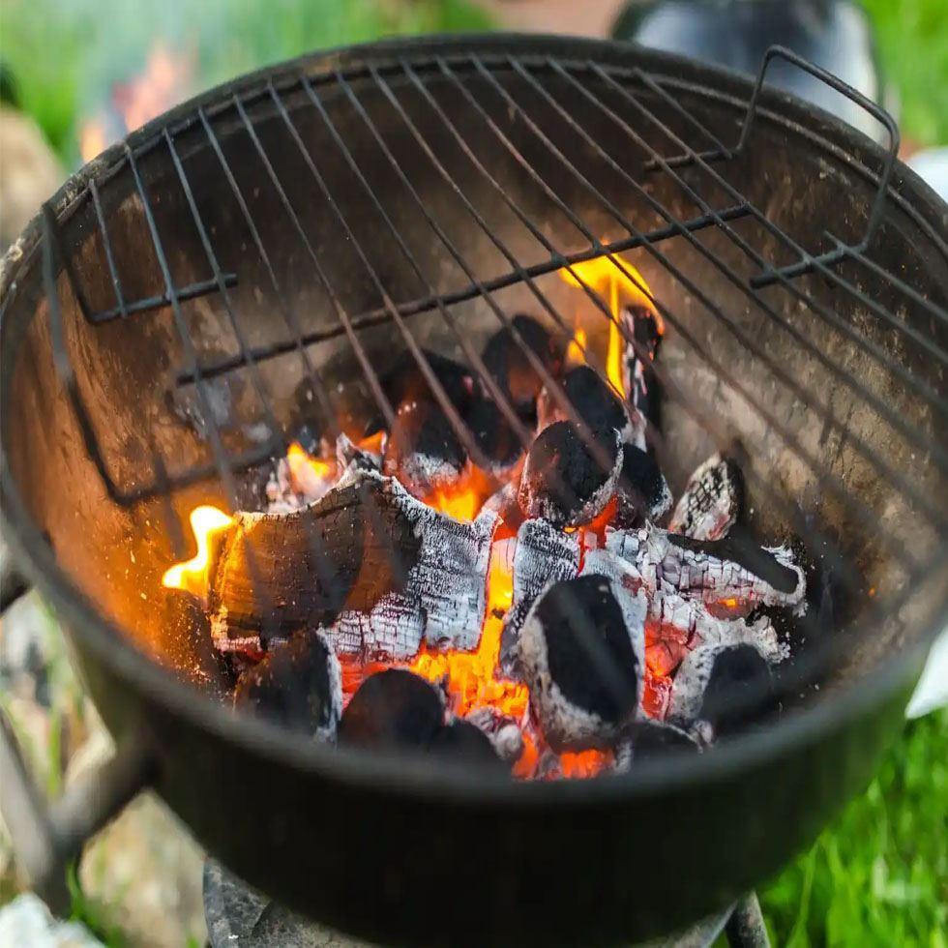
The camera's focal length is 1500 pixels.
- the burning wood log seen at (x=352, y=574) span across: 7.9 centimetres
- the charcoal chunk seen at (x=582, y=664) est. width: 4.6 centimetres
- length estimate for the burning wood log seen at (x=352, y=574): 12.1 centimetres
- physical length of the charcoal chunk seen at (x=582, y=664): 6.7 centimetres
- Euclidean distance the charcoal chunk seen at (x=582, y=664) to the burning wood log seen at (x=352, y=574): 12.0 centimetres
